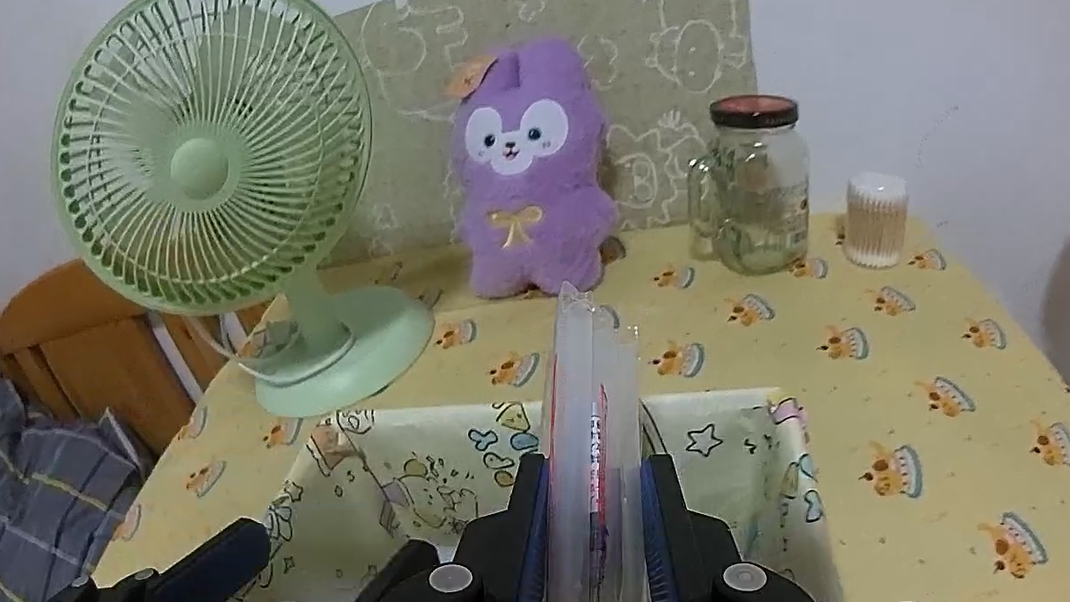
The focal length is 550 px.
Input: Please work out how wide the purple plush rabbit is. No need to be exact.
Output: approximately 12 centimeters
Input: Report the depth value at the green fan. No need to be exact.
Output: approximately 24 centimeters
